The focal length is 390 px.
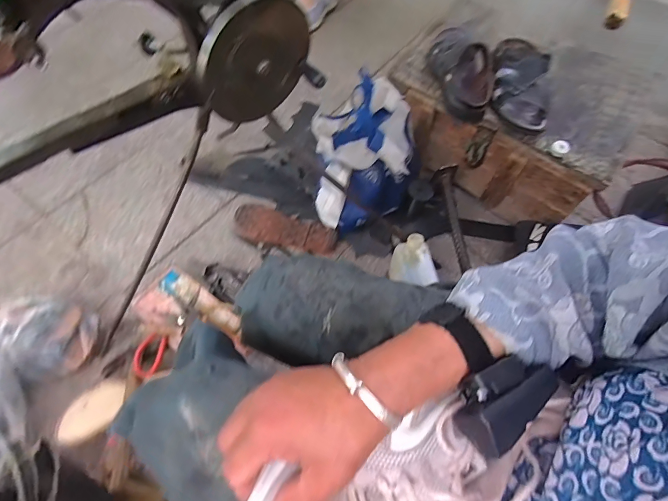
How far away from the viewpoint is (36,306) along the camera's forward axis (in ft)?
2.470

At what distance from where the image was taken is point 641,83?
738 mm

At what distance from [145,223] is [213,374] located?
2.174 feet

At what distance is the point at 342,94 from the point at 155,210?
0.572 m

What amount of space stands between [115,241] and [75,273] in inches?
4.05

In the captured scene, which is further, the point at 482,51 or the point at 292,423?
the point at 482,51

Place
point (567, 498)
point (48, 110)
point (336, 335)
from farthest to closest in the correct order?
point (48, 110) > point (336, 335) > point (567, 498)

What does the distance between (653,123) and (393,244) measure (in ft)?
2.117

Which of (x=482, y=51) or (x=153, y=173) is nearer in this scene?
(x=482, y=51)

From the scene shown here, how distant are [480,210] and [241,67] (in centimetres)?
64.8

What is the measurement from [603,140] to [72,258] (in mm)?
1097

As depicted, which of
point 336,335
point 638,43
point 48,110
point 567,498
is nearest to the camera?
point 567,498

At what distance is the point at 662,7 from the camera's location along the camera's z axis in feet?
2.401

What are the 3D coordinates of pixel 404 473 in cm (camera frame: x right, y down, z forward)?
(4.8, 15.2, 26.5)

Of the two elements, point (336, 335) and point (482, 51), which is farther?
point (482, 51)

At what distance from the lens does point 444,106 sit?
774 mm

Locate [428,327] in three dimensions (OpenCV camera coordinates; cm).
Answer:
(6.6, 5.4, 27.1)

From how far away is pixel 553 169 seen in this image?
28.47 inches

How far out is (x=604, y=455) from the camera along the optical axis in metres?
0.218

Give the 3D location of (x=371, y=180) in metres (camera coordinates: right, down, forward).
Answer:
(0.073, -0.138, 0.763)

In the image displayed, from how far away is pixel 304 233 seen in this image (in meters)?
0.890

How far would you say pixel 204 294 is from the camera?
2.554 ft

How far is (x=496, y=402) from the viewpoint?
0.781 feet
